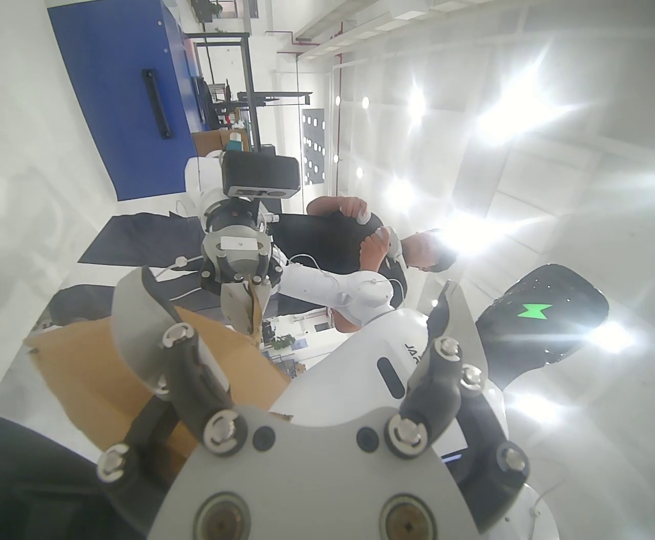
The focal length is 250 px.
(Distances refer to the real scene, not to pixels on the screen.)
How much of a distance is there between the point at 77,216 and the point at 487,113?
217.36 inches

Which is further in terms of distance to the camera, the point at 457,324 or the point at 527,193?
the point at 527,193

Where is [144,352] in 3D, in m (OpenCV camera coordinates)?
(-0.053, 0.025, 0.073)

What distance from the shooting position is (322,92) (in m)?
6.477

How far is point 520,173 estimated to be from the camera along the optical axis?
3.703 m

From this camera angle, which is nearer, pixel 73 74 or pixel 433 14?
pixel 73 74

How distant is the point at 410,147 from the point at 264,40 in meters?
4.302

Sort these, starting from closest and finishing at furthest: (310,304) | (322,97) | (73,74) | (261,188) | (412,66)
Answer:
(261,188), (73,74), (310,304), (412,66), (322,97)

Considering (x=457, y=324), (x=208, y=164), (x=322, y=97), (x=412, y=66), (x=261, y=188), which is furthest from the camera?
(x=322, y=97)

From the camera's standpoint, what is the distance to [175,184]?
0.619 metres

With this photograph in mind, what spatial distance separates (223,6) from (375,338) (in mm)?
7355

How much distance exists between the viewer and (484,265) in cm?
423.5

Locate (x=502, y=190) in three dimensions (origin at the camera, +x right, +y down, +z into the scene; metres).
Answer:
(3.088, -1.325, 3.982)

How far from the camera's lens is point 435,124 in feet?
15.758

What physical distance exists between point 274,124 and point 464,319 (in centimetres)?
681.7

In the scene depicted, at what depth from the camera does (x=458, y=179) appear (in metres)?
4.668

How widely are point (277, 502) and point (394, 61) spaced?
721.6 cm

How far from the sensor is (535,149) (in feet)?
11.364

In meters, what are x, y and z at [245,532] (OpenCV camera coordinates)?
(-0.014, 0.051, 0.044)

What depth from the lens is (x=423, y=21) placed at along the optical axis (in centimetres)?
447.9

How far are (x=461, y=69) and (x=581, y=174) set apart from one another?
9.061 feet

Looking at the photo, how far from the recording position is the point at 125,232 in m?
0.828

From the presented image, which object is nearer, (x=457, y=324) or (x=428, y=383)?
(x=428, y=383)
